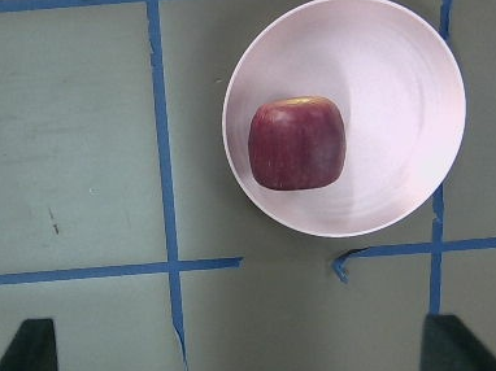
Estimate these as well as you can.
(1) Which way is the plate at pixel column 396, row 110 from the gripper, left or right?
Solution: right
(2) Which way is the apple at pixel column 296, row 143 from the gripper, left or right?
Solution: right
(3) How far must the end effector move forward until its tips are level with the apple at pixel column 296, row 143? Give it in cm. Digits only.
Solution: 29
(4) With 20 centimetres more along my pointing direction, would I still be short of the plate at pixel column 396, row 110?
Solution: yes
